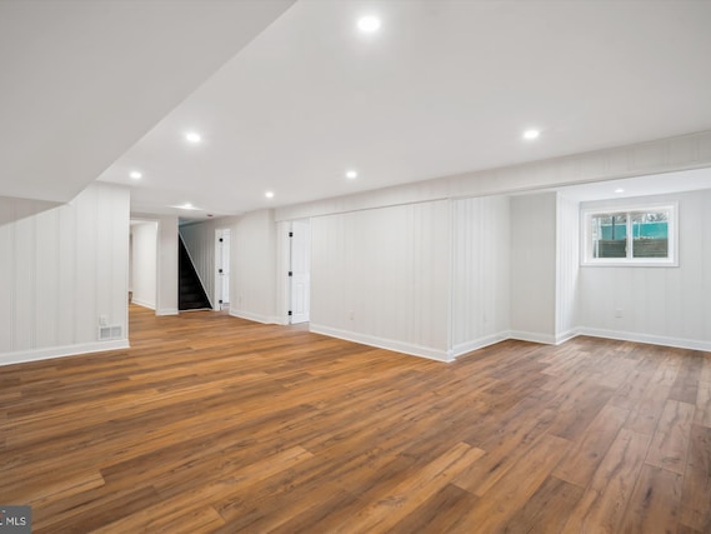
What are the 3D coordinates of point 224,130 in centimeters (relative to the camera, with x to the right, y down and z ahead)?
(-114, -117, 298)

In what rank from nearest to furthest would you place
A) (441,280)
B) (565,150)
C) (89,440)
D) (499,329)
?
(89,440) < (565,150) < (441,280) < (499,329)

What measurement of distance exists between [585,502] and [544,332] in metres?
4.43

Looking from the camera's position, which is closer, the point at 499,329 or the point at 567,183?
the point at 567,183

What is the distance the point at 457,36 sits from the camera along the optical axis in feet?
5.79

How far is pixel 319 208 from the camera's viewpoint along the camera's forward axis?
21.8ft

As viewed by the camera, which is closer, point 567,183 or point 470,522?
point 470,522

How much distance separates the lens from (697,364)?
485cm

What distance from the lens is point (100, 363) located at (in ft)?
14.5

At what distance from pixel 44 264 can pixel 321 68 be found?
192 inches

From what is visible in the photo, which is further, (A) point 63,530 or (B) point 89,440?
(B) point 89,440

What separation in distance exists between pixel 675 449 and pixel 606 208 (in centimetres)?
519

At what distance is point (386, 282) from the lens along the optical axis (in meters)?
5.57

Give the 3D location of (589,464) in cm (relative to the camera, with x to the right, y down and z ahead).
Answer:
(156, 133, 239)

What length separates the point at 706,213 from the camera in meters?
5.63

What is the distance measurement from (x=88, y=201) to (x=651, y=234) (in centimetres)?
909

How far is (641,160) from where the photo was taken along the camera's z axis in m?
3.33

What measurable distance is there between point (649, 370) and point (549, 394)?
1941 mm

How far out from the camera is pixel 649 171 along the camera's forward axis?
3.32 metres

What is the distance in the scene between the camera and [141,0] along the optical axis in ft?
3.49

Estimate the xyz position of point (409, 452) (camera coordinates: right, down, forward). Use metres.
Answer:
(0.38, 1.31, 2.49)

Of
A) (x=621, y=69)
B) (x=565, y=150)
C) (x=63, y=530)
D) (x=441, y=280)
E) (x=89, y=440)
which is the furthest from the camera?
(x=441, y=280)

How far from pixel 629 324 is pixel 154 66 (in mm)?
7663
